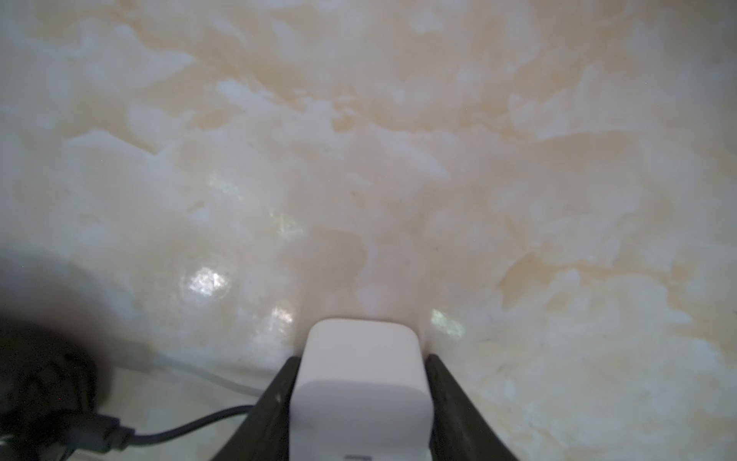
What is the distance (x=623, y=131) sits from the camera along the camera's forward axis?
0.076 m

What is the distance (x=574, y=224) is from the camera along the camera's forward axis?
83 millimetres

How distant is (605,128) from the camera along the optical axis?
0.076 m

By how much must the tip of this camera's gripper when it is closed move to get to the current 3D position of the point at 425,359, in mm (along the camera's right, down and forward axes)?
(22, -4, 1)

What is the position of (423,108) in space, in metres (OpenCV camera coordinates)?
(0.017, -0.031, 0.074)

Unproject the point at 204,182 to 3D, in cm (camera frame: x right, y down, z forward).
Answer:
(-4.9, -1.2, 7.9)

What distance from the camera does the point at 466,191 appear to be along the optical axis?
8.0 cm

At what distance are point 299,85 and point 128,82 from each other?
0.047 m

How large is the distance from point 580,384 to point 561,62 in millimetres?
108

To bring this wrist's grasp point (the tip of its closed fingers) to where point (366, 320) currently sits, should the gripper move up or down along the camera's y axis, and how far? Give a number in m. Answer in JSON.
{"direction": "up", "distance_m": 0.019}

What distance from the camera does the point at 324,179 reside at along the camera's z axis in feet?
0.260

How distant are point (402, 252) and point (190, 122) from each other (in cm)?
7.3

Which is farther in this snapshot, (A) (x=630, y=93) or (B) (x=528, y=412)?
(B) (x=528, y=412)

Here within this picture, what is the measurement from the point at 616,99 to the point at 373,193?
0.074 m

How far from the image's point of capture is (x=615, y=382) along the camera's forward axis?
0.100 metres

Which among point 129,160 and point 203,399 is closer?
point 129,160

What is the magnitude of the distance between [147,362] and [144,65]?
3.72 inches

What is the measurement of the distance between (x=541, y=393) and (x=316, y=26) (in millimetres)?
142

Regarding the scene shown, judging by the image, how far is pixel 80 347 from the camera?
3.70 inches

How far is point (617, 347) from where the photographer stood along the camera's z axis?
9.6 centimetres

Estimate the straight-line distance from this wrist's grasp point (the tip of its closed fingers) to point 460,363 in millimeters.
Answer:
36

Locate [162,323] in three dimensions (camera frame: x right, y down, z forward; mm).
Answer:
(-72, 33, 91)

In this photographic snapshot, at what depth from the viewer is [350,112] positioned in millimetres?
74

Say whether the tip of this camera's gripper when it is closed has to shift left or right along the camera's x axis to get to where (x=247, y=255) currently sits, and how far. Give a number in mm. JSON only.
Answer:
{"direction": "left", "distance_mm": 39}
